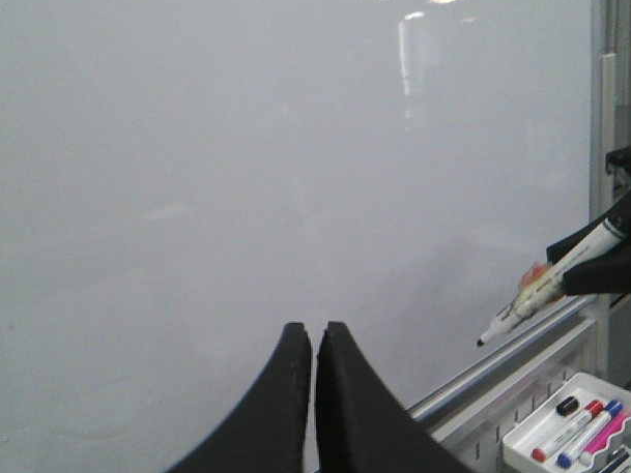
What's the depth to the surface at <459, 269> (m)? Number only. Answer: 0.502
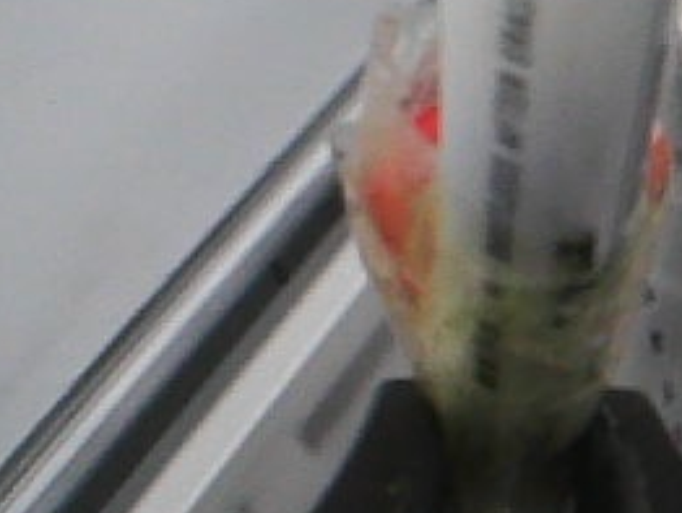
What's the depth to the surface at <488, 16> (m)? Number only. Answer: 0.073
